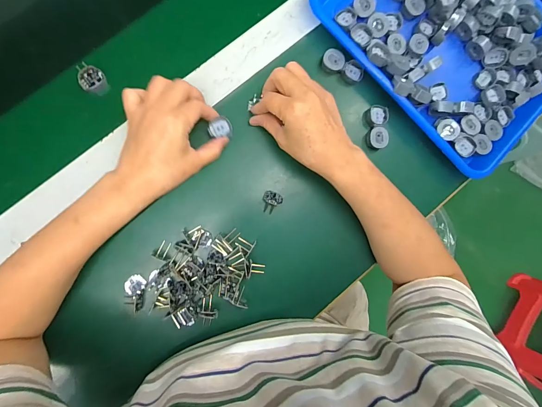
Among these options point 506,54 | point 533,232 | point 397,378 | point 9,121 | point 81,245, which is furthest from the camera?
point 533,232

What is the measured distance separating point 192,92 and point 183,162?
84 mm

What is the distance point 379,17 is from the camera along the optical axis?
0.39 meters

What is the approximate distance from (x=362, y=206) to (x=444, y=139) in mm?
155

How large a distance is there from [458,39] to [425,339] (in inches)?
15.22

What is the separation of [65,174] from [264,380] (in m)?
0.32

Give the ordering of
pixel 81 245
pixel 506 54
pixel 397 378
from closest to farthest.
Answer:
pixel 397 378 → pixel 81 245 → pixel 506 54

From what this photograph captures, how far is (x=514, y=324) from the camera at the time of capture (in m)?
1.15

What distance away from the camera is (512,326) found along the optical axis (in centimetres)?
115.2

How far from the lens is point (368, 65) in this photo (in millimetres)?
386

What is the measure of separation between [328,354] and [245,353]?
89mm

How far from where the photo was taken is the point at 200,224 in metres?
0.39

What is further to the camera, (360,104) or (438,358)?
(360,104)

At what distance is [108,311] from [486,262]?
143.3 cm

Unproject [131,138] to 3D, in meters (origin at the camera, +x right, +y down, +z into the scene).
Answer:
(-0.147, -0.068, 0.325)

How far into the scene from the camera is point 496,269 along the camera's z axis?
125.8 cm

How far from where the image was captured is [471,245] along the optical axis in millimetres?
1333

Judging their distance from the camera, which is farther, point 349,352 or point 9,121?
point 9,121

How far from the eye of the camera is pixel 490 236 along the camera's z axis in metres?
1.29

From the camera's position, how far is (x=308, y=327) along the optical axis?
0.37 metres

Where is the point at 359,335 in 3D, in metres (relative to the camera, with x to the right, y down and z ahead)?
(0.098, 0.147, 0.342)

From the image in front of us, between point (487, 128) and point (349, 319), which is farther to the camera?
point (349, 319)

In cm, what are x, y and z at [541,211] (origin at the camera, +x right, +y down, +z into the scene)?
(106.7, 3.0, 121.2)
